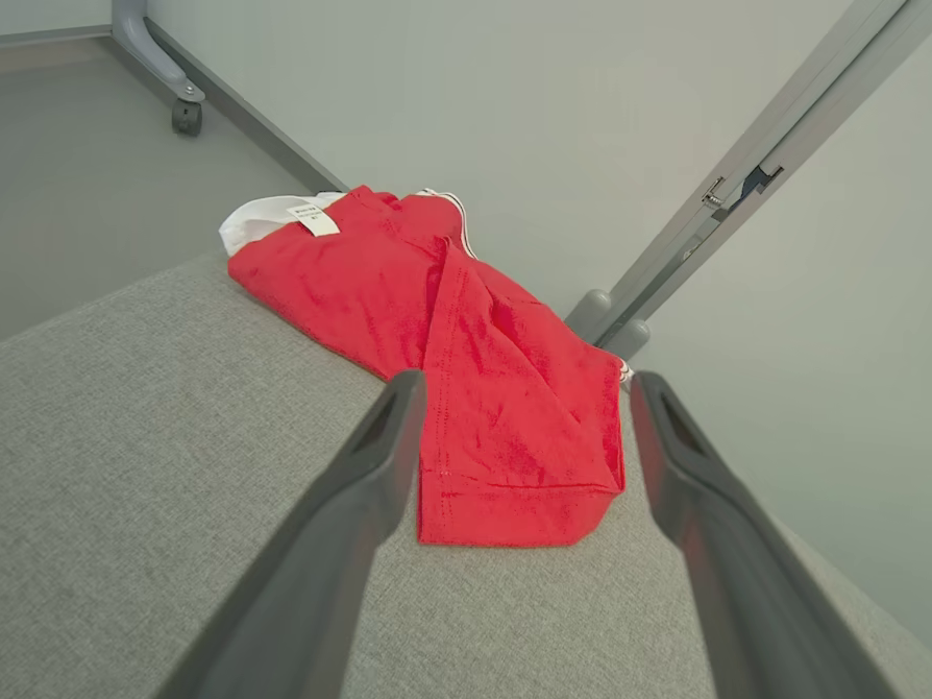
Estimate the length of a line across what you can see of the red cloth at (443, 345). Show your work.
Physical size ≈ 26.4 cm
Endpoints: (340, 200), (581, 537)
Apparent size = √((581 - 340)² + (537 - 200)²) = 414 px
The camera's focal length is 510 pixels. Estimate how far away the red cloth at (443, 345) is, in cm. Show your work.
Distance from the camera = focal length · physical size / apparent size = 510 · 26.4 / 414 = 32.5 cm
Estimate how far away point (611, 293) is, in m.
0.659
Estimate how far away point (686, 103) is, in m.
0.498
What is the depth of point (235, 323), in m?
0.288
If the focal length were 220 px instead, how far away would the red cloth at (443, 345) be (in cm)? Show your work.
Distance from the camera = focal length · physical size / apparent size = 220 · 26.4 / 414 = 14.0 cm
